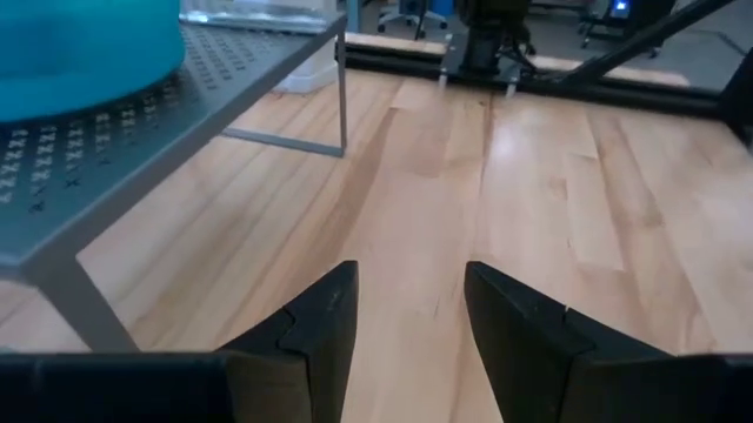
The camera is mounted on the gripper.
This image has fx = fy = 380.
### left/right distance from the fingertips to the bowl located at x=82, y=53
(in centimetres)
left by 13.4 centimetres

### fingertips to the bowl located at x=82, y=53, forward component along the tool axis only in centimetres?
7.4 centimetres

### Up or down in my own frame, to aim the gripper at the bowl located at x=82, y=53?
up

